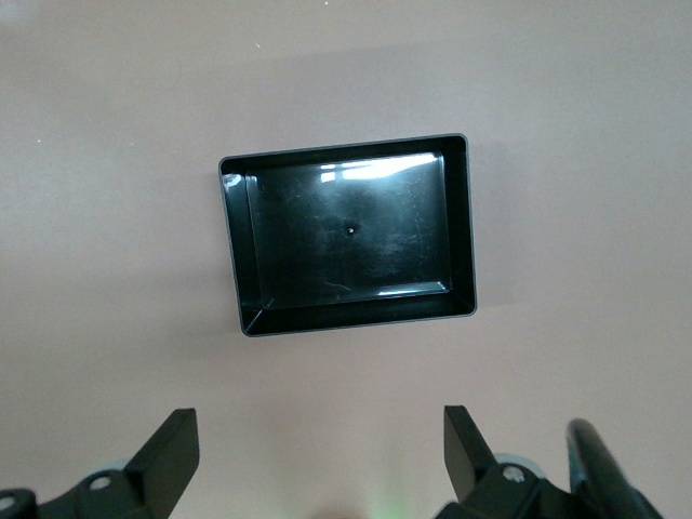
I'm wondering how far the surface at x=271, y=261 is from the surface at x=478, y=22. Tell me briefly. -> 18.1 in
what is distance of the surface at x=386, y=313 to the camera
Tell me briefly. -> Roughly 24.1 in.
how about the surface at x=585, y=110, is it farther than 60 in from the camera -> no
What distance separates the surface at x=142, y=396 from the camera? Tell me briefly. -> 27.1 in or so.
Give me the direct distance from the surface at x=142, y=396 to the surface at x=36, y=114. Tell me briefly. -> Approximately 18.3 in.
